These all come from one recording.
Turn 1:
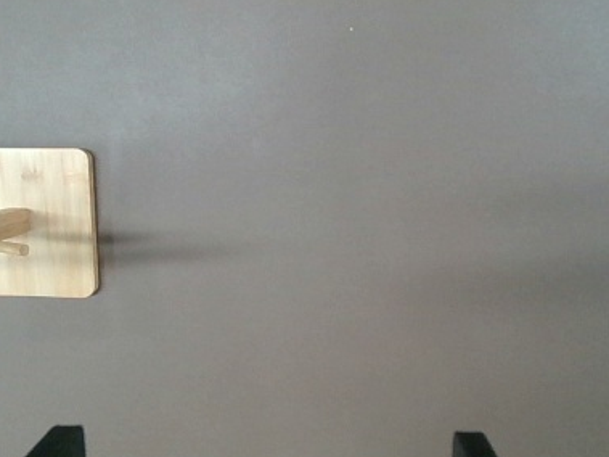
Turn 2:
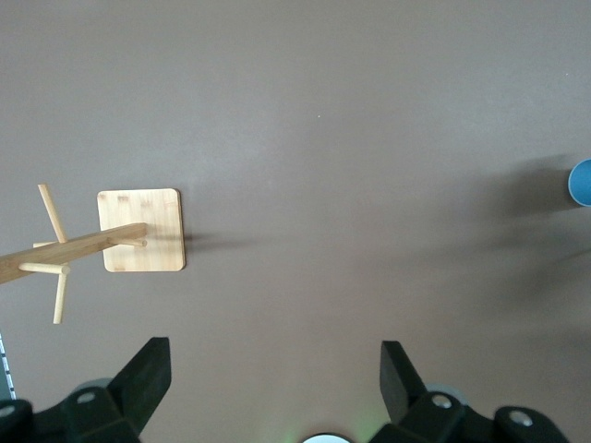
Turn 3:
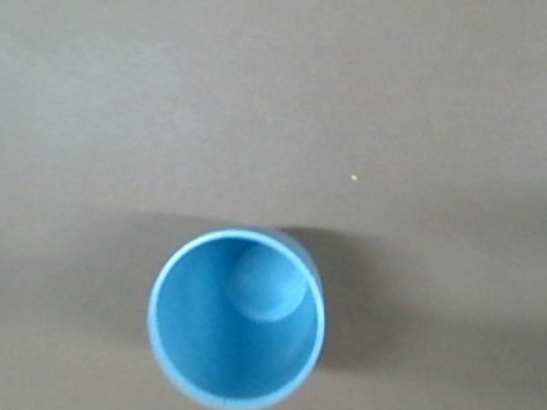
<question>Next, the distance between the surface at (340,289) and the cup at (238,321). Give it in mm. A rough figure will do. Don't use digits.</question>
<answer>Sixty millimetres.</answer>
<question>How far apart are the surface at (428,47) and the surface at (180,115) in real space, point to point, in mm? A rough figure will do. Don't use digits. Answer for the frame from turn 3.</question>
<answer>One hundred forty-five millimetres.</answer>
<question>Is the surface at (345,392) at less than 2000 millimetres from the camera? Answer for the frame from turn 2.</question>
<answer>Yes.</answer>
